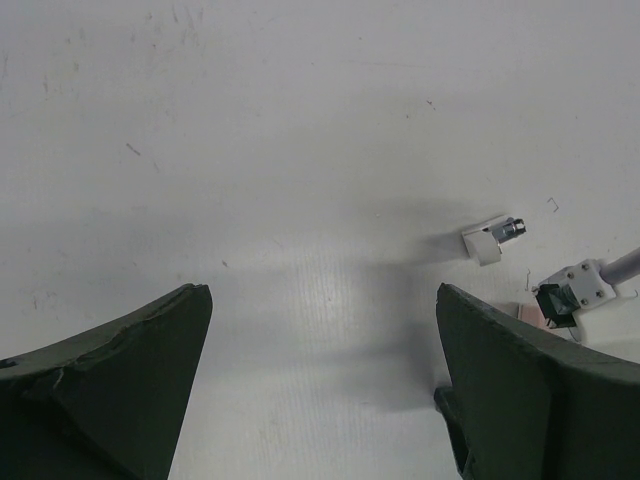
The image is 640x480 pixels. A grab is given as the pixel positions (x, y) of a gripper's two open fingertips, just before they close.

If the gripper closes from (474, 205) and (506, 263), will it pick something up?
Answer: Yes

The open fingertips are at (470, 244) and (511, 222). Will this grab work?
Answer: No

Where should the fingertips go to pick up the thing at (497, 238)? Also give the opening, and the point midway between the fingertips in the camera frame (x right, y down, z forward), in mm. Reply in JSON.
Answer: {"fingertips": [[457, 240], [523, 238]], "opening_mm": 71, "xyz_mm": [157, -4, 358]}

